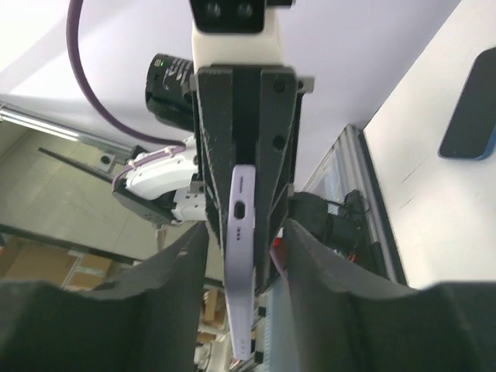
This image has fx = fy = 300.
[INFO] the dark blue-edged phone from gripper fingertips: 349mm.
